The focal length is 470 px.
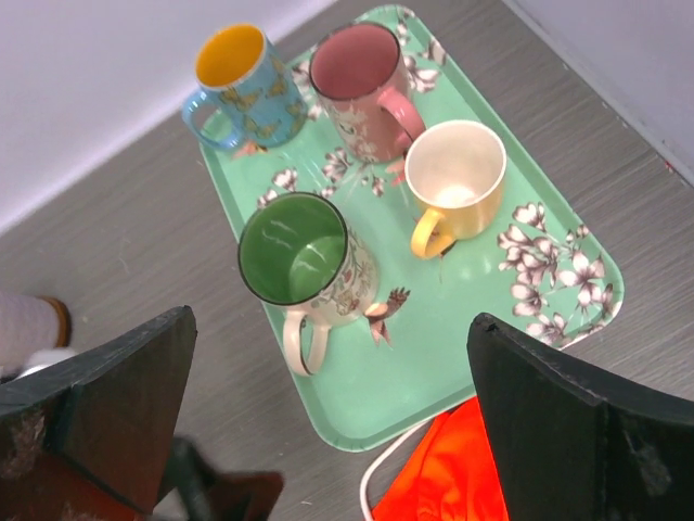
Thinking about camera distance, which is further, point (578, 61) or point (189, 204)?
point (189, 204)

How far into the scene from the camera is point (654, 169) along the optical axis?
1.440ft

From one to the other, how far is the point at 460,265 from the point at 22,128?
22.63 inches

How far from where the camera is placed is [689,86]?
0.402 metres

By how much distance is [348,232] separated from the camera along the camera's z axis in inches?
15.12

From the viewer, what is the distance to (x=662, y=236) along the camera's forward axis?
16.49 inches

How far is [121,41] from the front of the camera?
1.867 ft

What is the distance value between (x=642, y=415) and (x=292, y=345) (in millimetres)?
351

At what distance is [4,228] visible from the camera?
2.237 ft

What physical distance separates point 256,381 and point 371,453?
140 mm

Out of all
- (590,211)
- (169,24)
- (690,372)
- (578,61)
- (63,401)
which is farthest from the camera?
(169,24)

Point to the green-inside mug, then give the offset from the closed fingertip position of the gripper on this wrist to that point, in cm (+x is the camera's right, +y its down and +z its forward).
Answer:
[301, 256], offset (-4.2, -2.4, 34.7)

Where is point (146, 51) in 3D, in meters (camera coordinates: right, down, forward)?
(-0.255, -0.266, 0.593)

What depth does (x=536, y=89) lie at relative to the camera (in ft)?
1.640

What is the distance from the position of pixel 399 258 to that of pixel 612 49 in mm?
288

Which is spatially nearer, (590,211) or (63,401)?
(63,401)

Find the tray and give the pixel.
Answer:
[394,379]

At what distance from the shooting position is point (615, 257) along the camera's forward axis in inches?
16.70

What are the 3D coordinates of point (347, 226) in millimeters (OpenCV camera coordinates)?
(0, -28, 385)
